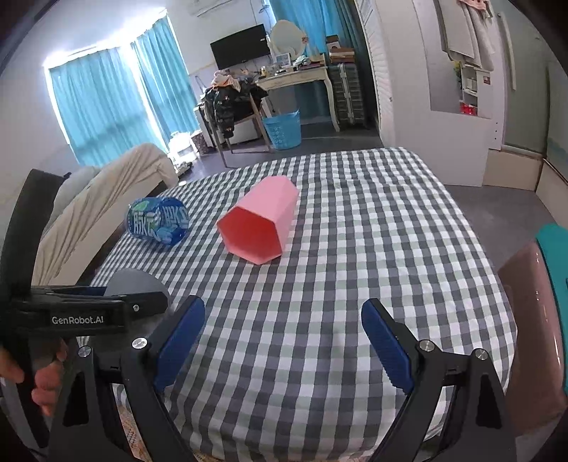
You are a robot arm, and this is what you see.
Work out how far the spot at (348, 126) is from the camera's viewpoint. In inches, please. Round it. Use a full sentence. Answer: Seen from the camera, the spot at (348, 126) lies at a depth of 79 in.
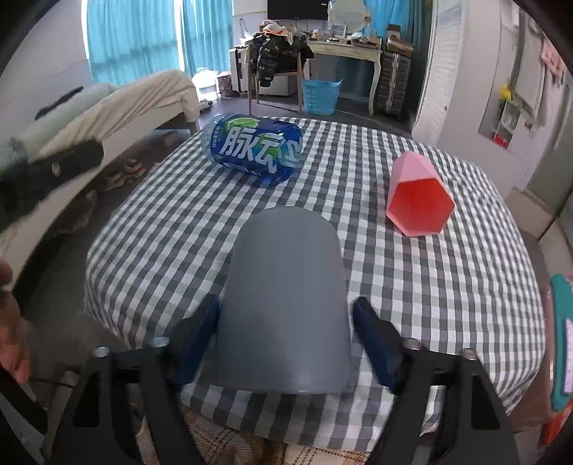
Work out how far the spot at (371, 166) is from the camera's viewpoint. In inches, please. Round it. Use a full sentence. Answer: Seen from the camera, the spot at (371, 166) lies at a depth of 11 in.
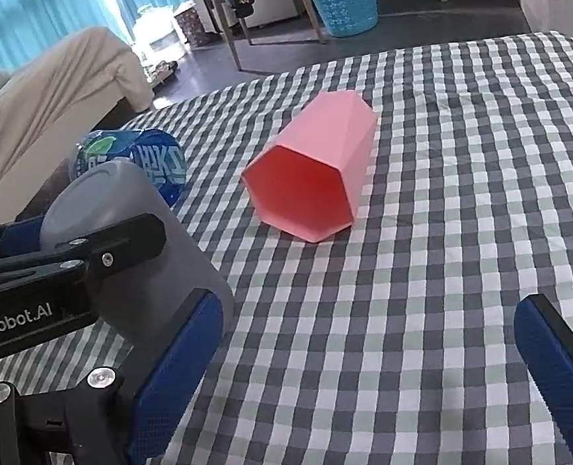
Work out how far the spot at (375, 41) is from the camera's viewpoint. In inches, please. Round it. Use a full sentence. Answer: Seen from the camera, the spot at (375, 41) lies at a depth of 68 in.
